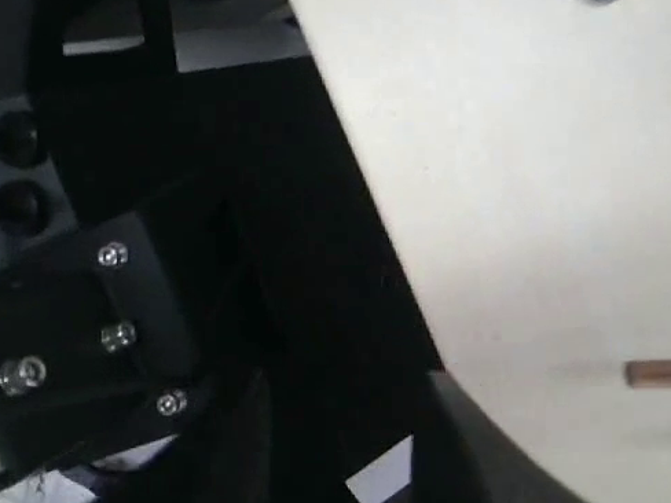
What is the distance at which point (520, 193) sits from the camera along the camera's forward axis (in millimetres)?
214

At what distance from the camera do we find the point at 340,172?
420 millimetres

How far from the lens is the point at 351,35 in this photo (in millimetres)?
224

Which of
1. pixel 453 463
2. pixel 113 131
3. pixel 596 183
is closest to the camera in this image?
pixel 453 463

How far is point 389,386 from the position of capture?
0.43 m

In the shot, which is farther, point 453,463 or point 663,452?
point 663,452

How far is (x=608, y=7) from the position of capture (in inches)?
8.07

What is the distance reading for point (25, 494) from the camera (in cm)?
31.5

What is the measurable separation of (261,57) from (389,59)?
0.702 feet

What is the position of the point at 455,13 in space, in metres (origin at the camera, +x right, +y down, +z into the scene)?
(0.038, -0.076, 0.217)

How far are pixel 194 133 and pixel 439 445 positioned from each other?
0.35 meters

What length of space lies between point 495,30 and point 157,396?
157 millimetres

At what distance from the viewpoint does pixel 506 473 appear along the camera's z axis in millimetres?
83

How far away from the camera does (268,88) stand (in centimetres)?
42.0

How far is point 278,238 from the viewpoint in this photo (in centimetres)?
42.0

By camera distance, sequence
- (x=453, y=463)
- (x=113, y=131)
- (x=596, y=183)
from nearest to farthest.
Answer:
(x=453, y=463) → (x=596, y=183) → (x=113, y=131)

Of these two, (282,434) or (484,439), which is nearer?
(484,439)

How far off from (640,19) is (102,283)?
182mm

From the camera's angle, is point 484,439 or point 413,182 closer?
point 484,439

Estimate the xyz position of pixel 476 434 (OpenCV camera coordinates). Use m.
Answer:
(0.019, 0.025, 0.093)

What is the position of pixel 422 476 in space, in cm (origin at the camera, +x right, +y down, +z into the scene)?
(1.4, 3.6, 10.8)

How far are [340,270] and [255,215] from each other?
63 millimetres

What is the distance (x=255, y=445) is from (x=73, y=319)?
0.12 m
